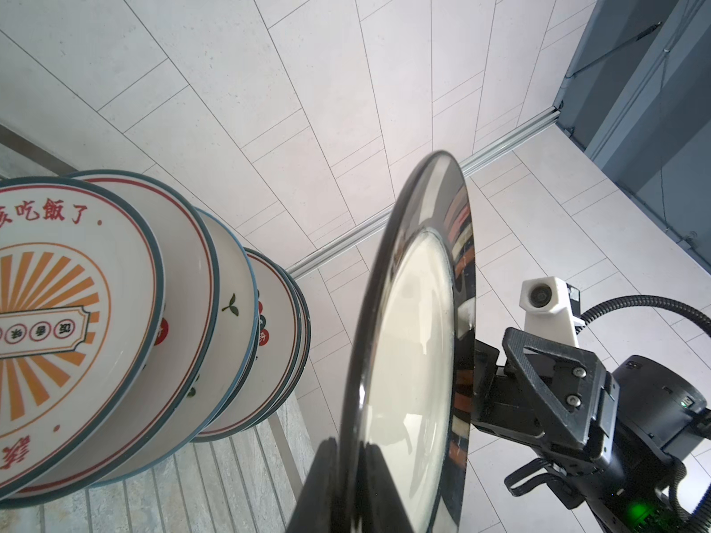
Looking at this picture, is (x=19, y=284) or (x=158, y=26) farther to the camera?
(x=158, y=26)

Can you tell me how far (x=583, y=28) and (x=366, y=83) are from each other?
51.3 centimetres

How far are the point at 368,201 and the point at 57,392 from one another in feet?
2.42

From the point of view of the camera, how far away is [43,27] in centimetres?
32.6

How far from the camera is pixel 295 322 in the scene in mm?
332

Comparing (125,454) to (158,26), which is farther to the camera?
(158,26)

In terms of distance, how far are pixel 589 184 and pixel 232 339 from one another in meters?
0.94

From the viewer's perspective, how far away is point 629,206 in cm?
76.5

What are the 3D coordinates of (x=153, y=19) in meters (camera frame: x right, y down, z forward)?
(-0.245, -0.279, 0.366)

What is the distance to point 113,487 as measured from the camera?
0.823 feet

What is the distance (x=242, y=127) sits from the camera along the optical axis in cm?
51.6

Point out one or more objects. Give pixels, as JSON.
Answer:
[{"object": "plate", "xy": [410, 368]}]

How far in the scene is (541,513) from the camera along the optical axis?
0.59 metres

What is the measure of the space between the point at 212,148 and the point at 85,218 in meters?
0.37

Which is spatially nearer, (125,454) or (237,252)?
(125,454)

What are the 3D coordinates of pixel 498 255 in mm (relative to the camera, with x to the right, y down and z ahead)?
(369, -23, 793)

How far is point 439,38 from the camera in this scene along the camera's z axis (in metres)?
0.55

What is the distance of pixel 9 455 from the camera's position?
0.14m
